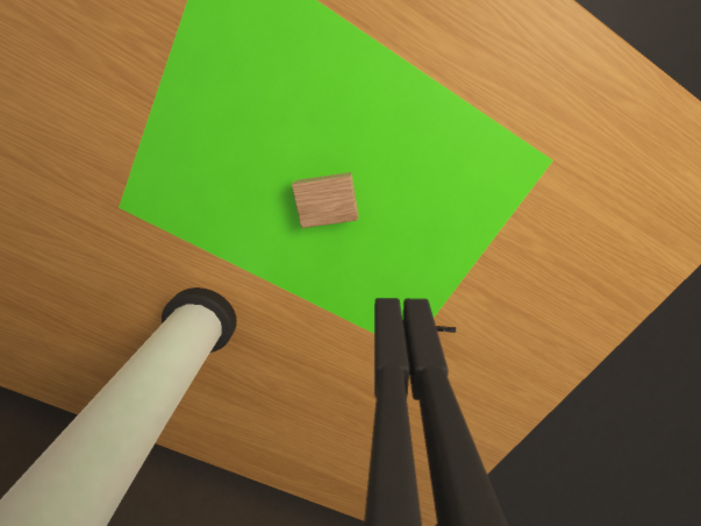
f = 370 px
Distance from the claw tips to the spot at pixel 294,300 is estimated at 38.7 cm.
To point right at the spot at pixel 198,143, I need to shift 20.1 cm left and 1.8 cm up.
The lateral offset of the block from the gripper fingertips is 6.0 cm left.
